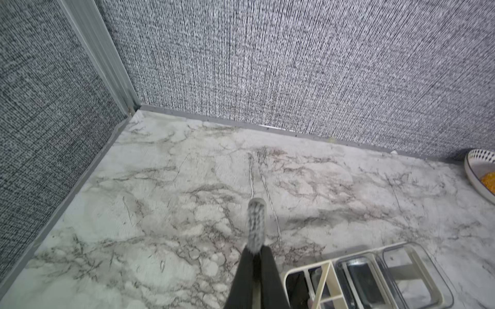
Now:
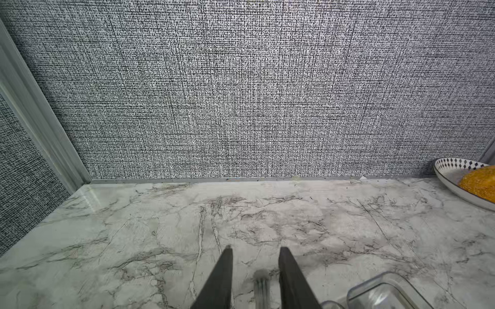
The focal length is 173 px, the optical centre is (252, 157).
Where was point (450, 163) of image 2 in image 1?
[482, 155]
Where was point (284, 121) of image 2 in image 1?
[342, 83]
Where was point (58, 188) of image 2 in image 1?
[114, 108]
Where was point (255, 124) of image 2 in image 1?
[311, 80]
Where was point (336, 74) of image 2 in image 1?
[421, 42]
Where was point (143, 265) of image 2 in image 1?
[210, 195]
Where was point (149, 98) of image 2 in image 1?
[207, 29]
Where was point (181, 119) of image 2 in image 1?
[236, 59]
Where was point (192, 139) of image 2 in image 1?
[242, 83]
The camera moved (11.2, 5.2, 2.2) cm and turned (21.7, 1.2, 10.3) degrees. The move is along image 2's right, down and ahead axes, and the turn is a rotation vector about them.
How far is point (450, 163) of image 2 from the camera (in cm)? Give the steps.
Same point in image 1: (482, 155)
Lens distortion: small
With the camera's turn undone = (482, 155) rotated by (-21.7, -1.2, -10.3) degrees = (479, 180)
Parallax in x = 479 - 450 = 29 px
Pixels from centre = 479 - 252 = 227 px
Depth = (focal length * move right - pixels from centre * move ahead) / parallax = (173 * 11.2 - 227 * 2.2) / 29 = (1937.6 - 499.4) / 29 = 1438.2 / 29 = 49.6 cm
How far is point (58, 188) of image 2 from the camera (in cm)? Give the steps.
Same point in image 1: (114, 108)
Lens distortion: small
With the camera's turn undone = (114, 108) rotated by (-21.7, -1.2, -10.3) degrees = (108, 200)
Parallax in x = 108 - 58 = 50 px
Pixels from centre = 108 - 252 = -144 px
Depth = (focal length * move right - pixels from centre * move ahead) / parallax = (173 * 11.2 - (-144) * 2.2) / 50 = (1937.6 - (-316.8)) / 50 = 2254.4 / 50 = 45.1 cm
